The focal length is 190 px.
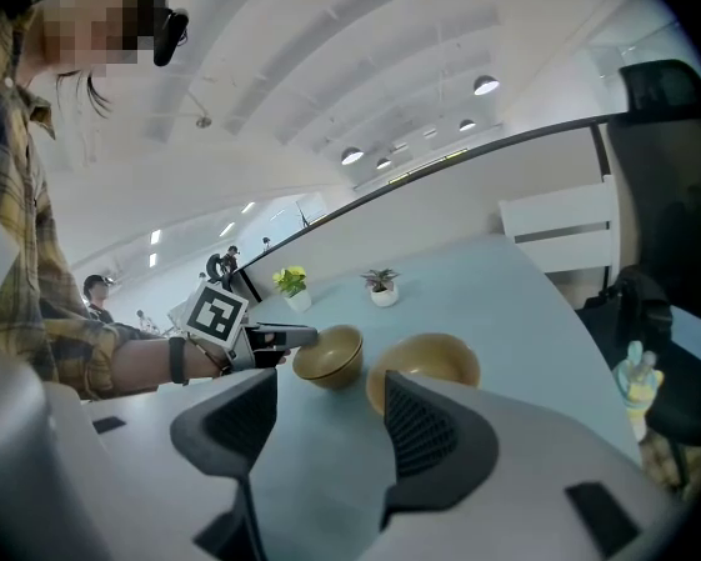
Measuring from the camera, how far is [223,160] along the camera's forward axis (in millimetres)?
2699

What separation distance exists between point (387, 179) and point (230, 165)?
465.2 cm

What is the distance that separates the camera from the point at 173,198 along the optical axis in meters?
2.075

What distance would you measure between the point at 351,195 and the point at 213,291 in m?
6.759

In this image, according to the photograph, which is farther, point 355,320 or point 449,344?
point 355,320

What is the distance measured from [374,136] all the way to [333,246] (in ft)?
18.575

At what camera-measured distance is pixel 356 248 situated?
0.765 meters

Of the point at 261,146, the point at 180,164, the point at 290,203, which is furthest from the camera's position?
the point at 290,203

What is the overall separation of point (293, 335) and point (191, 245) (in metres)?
5.560

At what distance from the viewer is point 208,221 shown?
4.065 metres

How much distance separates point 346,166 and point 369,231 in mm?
6058

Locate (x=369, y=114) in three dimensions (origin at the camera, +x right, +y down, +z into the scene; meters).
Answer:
(0.541, -4.087, 3.749)

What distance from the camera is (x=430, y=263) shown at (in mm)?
540

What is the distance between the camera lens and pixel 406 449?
0.218 ft

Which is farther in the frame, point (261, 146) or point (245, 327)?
point (261, 146)

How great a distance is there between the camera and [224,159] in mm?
2716

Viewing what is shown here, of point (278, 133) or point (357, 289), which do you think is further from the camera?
point (278, 133)

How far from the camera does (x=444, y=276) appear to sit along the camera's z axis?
436 millimetres

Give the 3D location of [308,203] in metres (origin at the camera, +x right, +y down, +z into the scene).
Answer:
(-1.251, -2.336, 5.306)

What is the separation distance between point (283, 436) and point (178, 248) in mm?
5577

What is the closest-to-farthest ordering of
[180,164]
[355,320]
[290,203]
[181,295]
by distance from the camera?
[355,320]
[180,164]
[181,295]
[290,203]

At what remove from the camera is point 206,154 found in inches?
95.39

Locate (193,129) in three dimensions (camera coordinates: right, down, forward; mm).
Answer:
(-2663, -2656, 2058)
